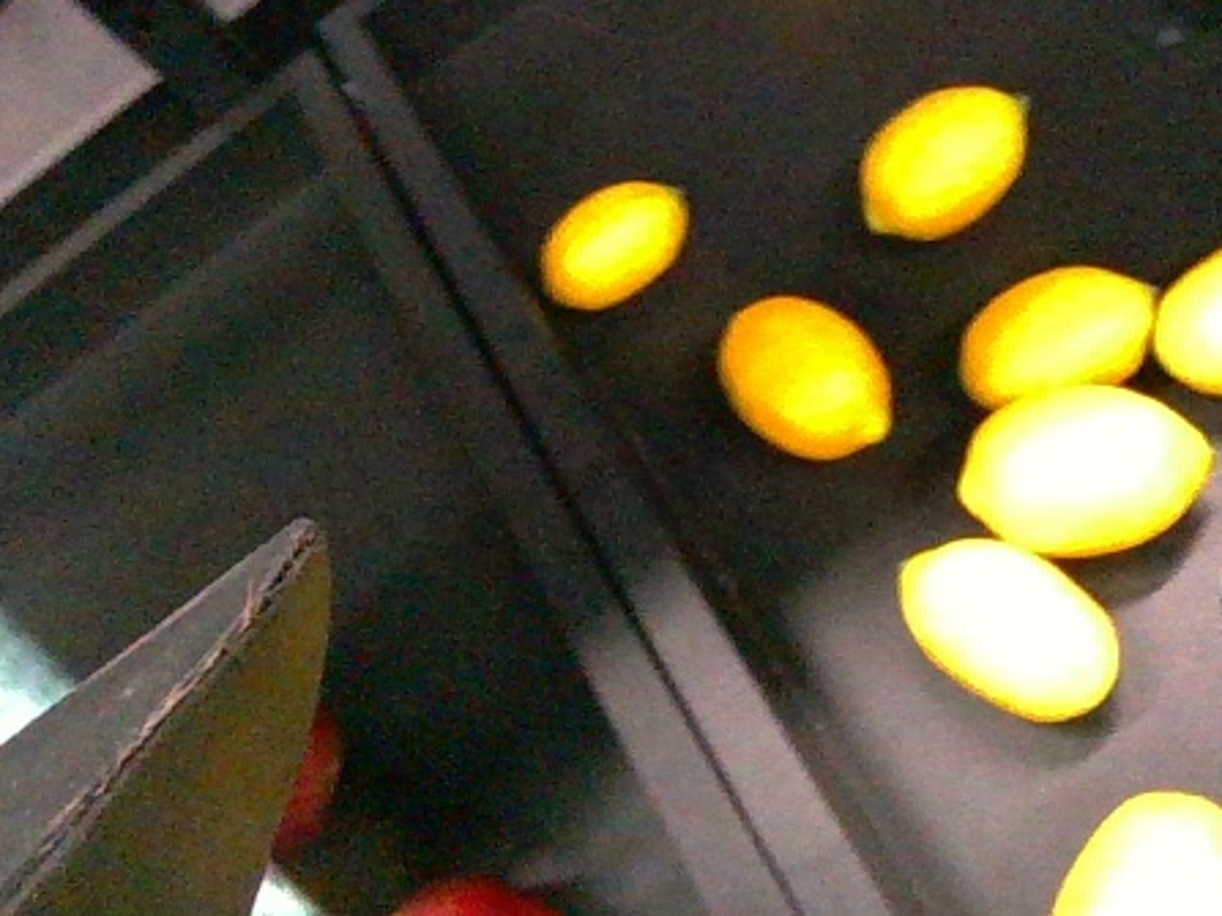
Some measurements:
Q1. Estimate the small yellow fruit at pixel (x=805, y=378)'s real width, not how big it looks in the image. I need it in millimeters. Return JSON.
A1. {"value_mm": 77}

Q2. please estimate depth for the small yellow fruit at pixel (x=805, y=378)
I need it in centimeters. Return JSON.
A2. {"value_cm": 47.7}

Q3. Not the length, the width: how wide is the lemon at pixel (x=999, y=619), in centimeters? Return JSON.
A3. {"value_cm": 5.5}

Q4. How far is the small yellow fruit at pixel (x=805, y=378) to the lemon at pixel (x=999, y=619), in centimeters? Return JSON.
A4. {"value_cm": 13.2}

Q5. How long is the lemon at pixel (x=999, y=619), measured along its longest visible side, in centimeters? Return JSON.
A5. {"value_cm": 8.5}

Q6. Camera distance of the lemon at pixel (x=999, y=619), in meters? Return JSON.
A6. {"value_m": 0.397}

